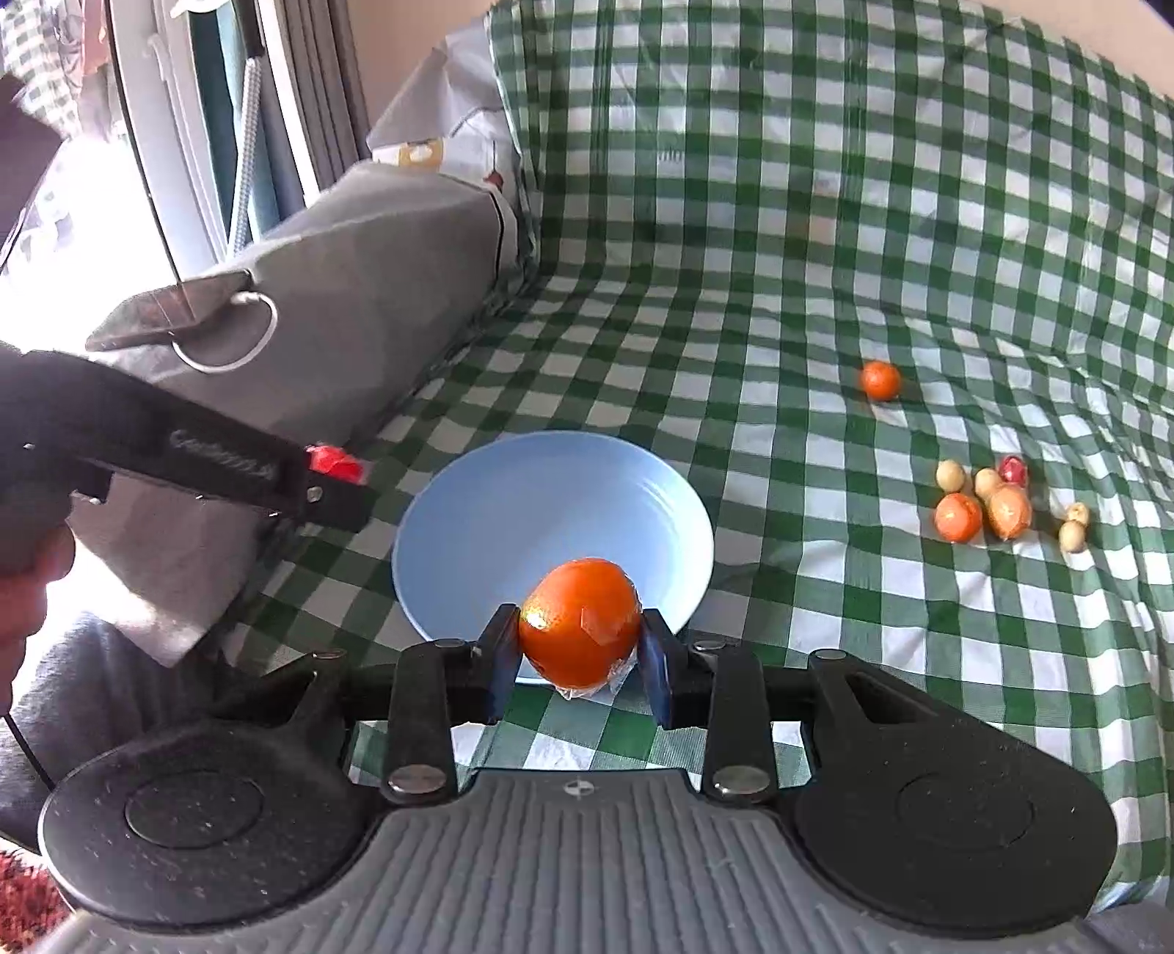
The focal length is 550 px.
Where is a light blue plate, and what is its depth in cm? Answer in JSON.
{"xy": [515, 508], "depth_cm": 36.8}
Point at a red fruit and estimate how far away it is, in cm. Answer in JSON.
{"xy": [1012, 472], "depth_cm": 34.1}
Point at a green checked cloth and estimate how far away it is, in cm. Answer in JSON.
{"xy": [768, 197], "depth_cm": 52.8}
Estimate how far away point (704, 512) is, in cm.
33.2
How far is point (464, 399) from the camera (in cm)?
46.5
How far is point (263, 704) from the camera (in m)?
0.07
